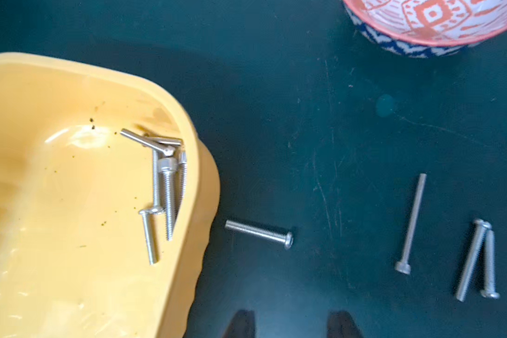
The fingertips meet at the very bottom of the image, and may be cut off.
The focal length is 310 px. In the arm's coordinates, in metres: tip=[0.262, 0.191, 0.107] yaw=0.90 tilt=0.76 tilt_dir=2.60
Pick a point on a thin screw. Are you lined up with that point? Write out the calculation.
Thin screw: at (233, 225)
Where the gripper would land if lowered straight down: (303, 294)
Gap right in the picture ≈ -0.043 m
Gap up in the picture ≈ 0.038 m
Picture right, in the arm's axes = (cos(yaw), sin(yaw)) = (cos(0.90), sin(0.90)) = (0.622, 0.783)
Picture up, in the arm's axes = (-sin(yaw), cos(yaw)) = (-0.783, 0.622)
Move = gap right · picture right + gap up · picture up = -0.043 · (0.622, 0.783) + 0.038 · (-0.783, 0.622) = (-0.056, -0.010) m
Goal = tip + move = (0.262, 0.191) + (-0.056, -0.010) = (0.206, 0.181) m
Length of the move = √((-0.056)² + (-0.010)²) = 0.057 m
Lined up (within 0.02 m)? 0.057 ≥ 0.02, so no
